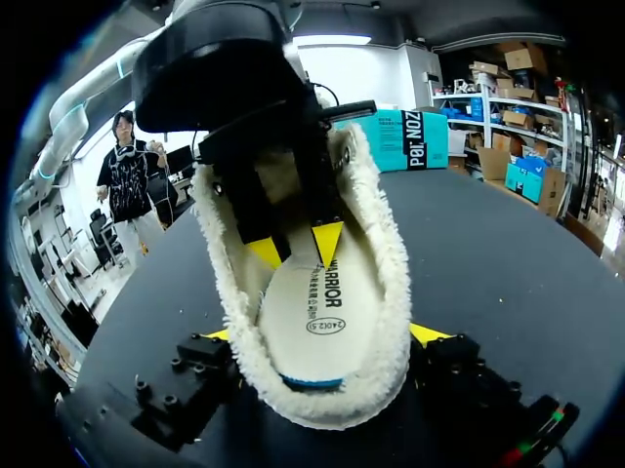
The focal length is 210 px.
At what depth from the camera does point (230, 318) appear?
7.5cm

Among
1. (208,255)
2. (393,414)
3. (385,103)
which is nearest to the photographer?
(393,414)

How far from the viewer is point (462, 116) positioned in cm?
204.1

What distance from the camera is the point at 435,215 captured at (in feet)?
0.73

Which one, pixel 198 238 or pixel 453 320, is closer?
pixel 453 320

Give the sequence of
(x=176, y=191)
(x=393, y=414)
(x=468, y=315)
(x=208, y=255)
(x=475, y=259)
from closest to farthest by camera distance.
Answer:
(x=393, y=414)
(x=468, y=315)
(x=475, y=259)
(x=208, y=255)
(x=176, y=191)

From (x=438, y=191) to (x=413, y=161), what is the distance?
0.540 feet

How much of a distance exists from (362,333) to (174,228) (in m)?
0.42

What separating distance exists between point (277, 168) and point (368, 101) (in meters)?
0.07

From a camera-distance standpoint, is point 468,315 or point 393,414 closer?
point 393,414

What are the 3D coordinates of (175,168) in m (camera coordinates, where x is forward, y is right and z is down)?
(2.162, -2.147, -1.155)

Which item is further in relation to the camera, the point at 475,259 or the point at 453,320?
the point at 475,259

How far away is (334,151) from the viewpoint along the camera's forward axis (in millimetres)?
118

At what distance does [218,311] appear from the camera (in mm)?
138

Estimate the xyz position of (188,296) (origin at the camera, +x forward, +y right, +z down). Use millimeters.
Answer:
(156, -127, 44)

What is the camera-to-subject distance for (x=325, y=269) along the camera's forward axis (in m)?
0.12

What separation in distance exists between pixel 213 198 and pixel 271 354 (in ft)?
0.31

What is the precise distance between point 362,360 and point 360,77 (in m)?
3.92

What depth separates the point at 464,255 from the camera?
15.2 centimetres

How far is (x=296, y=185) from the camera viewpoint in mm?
144

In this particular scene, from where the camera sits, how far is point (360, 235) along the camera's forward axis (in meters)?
0.12

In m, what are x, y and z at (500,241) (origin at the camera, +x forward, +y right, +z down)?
(0.160, 0.185, -0.008)
